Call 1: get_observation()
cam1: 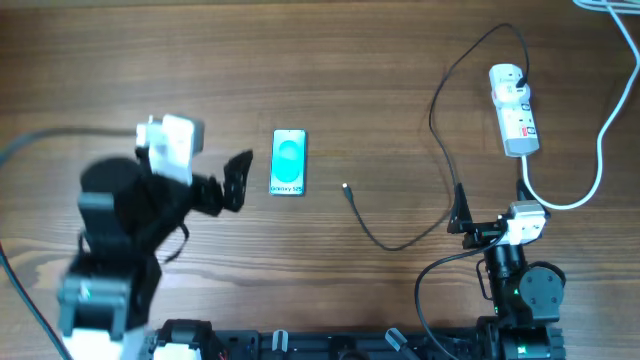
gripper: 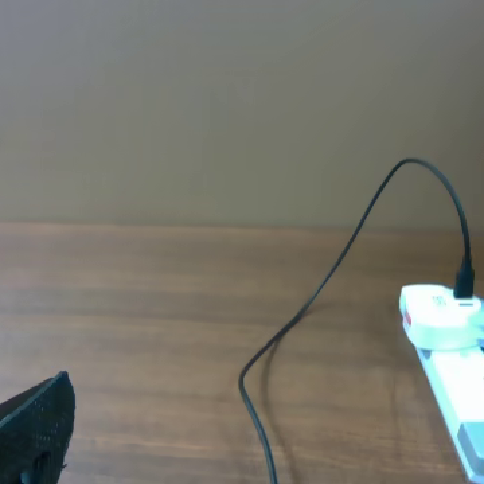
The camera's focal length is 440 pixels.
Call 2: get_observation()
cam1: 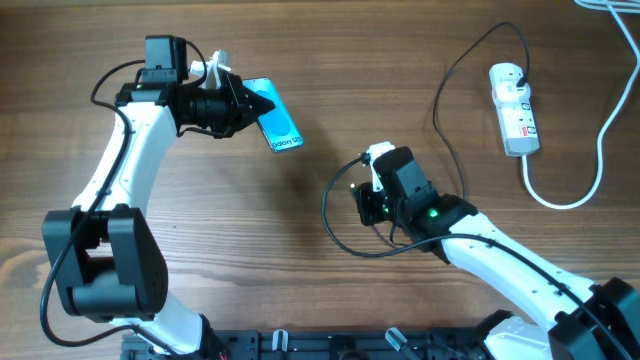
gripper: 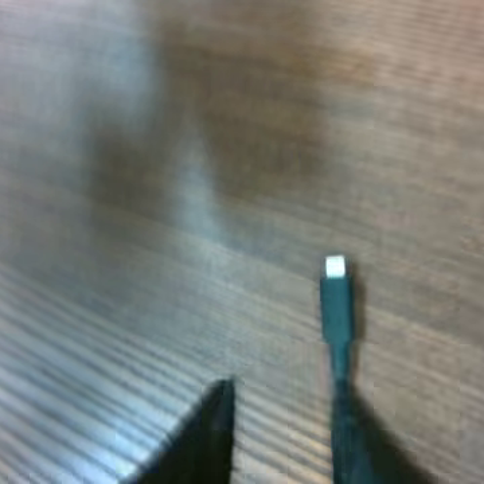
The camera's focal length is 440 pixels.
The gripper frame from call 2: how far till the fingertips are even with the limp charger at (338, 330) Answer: 2.2 inches.
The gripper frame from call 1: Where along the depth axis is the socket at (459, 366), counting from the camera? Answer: 13.2 inches.
